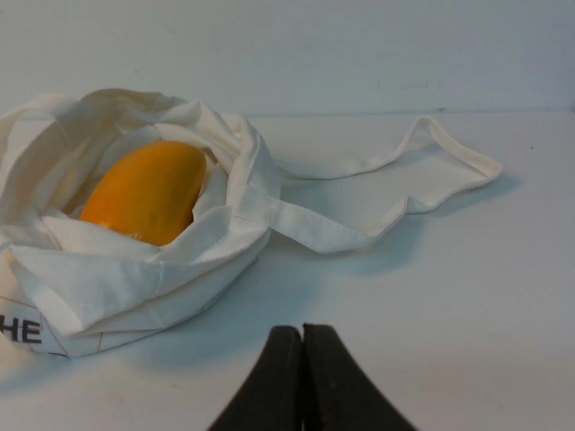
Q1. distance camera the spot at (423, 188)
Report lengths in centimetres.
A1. 42.6 centimetres

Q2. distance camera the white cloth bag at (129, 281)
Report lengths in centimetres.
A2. 25.6 centimetres

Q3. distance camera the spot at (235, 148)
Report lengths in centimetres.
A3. 38.2 centimetres

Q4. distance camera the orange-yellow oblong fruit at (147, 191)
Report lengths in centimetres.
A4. 32.8 centimetres

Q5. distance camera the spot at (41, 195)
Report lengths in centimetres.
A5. 32.3 centimetres

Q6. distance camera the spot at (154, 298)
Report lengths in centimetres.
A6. 27.4 centimetres

